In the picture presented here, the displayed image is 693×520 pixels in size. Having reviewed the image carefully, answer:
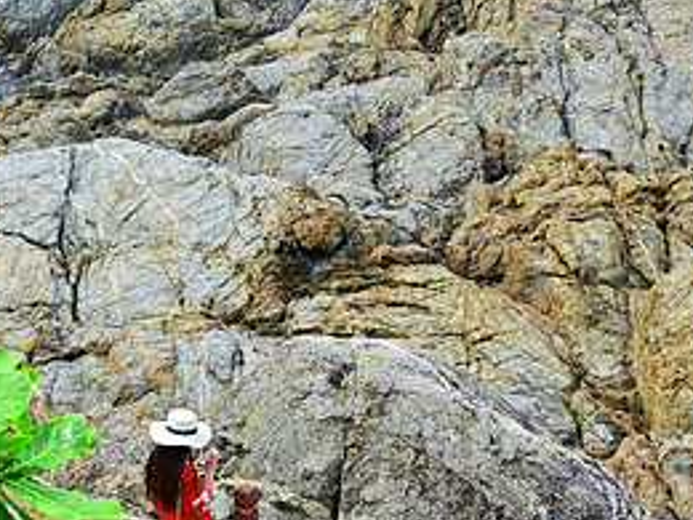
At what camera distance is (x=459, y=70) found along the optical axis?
3375cm

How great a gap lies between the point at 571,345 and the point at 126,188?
8349mm

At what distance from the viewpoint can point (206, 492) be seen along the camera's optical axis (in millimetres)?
12323

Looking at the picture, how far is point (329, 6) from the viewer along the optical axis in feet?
140

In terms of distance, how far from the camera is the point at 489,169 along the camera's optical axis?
103ft

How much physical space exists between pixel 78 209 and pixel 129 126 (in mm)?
8859

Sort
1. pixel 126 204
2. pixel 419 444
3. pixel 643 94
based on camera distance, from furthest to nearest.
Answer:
pixel 643 94 → pixel 126 204 → pixel 419 444

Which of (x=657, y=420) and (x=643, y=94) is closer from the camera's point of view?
(x=657, y=420)

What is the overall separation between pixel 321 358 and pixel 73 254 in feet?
45.3

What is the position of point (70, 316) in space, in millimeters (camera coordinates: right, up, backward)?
(-4481, -924, -26308)

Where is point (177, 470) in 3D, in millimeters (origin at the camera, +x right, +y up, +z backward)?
(-1260, -1559, -12165)

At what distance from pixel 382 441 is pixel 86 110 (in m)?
25.0

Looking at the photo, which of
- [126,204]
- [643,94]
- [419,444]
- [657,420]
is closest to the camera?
[419,444]

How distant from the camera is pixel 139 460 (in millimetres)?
15830

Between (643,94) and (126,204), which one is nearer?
(126,204)

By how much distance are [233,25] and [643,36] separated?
13.4 m

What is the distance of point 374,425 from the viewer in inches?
538

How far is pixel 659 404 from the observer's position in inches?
893

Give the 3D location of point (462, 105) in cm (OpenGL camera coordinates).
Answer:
(231, 311, -3291)

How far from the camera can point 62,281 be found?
2683cm

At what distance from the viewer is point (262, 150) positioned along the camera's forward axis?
32.7m

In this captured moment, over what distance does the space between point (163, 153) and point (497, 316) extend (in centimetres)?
749

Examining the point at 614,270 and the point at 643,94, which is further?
the point at 643,94
